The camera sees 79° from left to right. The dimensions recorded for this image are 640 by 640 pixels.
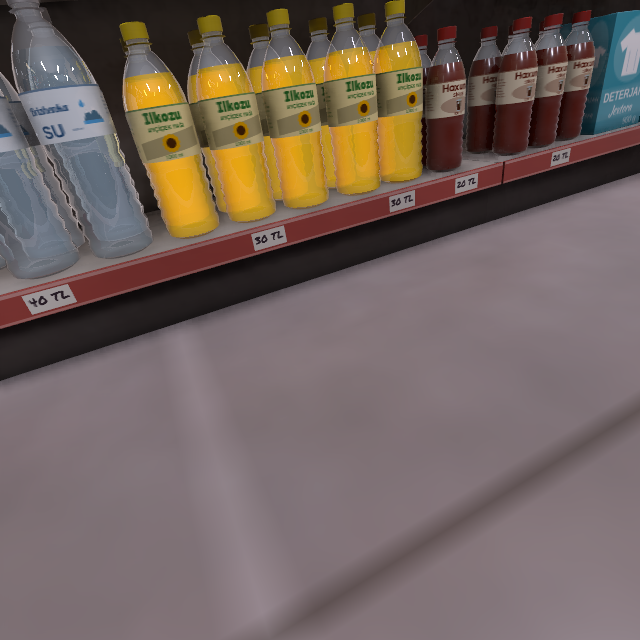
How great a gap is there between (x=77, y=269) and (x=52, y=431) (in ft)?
0.706

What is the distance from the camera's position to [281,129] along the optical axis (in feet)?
1.838

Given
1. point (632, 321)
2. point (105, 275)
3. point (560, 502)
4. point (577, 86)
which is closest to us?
point (560, 502)

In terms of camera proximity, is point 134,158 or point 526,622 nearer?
point 526,622

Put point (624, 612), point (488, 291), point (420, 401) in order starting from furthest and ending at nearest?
point (488, 291), point (420, 401), point (624, 612)

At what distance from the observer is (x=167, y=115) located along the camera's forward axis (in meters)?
0.485

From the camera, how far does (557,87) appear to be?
72.7 cm

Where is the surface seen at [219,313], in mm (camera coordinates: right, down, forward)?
(-160, -10, 614)

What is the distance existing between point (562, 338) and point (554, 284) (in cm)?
14.0

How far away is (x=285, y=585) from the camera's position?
0.841 feet

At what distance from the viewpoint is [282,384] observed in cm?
43.8

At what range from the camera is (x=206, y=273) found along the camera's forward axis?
0.592 metres

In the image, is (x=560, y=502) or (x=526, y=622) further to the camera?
(x=560, y=502)

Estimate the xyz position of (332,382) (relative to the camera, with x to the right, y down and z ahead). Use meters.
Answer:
(0.014, 0.070, 0.429)

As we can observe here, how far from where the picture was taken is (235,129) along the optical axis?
52.6 cm

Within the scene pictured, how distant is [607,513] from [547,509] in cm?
3.8

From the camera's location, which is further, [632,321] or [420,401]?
[632,321]

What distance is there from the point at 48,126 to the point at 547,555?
62.3cm

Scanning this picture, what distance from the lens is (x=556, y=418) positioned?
1.126ft

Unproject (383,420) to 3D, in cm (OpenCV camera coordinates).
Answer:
(6.1, 9.7, 37.0)

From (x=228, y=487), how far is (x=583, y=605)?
255 millimetres

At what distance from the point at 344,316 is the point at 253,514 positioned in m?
0.306

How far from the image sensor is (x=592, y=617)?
0.219 meters
